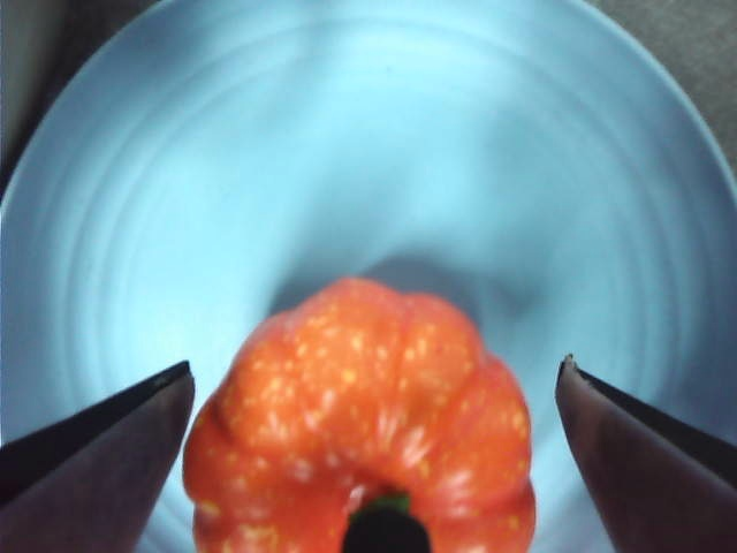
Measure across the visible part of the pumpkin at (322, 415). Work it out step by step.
Real span ~ 7.0 cm
Opposite edges: (199, 415), (527, 415)
Span in pixels = 527 - 199 = 328 px
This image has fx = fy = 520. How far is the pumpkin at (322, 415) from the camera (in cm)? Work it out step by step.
Depth = focal length * real span / span in pixels = 520 * 7.0 / 328 = 11.1 cm
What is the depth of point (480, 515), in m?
0.10
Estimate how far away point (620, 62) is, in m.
0.13
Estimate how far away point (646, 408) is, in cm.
10.7
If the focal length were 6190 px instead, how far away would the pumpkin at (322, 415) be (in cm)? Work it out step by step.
Depth = focal length * real span / span in pixels = 6190 * 7.0 / 328 = 132.1 cm
